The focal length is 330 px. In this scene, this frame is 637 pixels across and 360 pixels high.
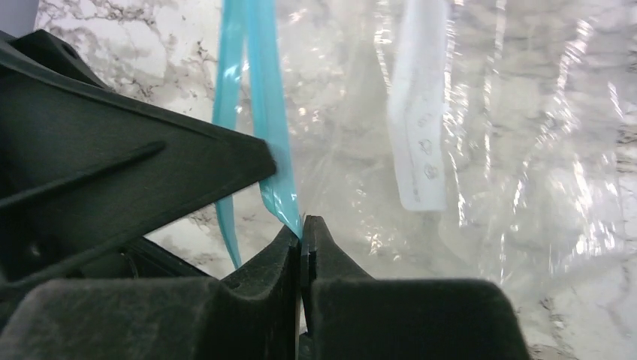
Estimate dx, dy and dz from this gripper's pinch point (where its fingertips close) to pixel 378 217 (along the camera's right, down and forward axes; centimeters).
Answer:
(5.6, 1.2, 13.2)

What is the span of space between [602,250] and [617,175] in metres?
0.055

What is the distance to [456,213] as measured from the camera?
26.2 cm

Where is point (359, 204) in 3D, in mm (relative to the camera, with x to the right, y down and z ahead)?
(34, 19, 286)

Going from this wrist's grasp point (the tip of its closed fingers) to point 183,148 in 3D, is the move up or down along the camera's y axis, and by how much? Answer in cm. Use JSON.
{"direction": "up", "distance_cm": 2.9}

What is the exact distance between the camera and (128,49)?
0.358 m

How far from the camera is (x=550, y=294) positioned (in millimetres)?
244

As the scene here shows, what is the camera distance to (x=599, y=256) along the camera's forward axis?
0.233 meters

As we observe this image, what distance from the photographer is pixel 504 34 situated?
245 millimetres

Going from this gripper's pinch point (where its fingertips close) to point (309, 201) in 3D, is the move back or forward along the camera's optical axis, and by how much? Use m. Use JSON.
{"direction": "forward", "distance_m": 0.151}

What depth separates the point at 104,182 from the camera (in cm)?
10.0

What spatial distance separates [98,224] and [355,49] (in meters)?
0.243

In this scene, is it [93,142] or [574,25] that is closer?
[93,142]

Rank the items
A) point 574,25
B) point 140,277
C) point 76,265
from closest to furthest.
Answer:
point 76,265, point 574,25, point 140,277

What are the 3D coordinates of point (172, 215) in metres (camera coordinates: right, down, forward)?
(-0.046, 0.010, 0.101)

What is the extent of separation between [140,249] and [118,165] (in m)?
0.305

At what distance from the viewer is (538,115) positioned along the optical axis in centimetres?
24.1

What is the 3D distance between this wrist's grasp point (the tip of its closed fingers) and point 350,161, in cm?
14.6

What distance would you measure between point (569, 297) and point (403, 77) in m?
0.211

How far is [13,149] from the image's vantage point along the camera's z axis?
9.7 cm

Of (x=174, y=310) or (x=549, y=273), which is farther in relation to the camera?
(x=549, y=273)

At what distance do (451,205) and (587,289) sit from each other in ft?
0.367

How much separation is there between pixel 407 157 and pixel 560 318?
167 millimetres

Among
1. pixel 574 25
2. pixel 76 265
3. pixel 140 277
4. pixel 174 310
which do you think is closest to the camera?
pixel 174 310

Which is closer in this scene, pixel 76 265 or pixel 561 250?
pixel 76 265

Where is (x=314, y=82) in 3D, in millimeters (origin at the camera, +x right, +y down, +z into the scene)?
(-6, -90, 293)

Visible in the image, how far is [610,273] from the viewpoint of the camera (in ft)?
0.761
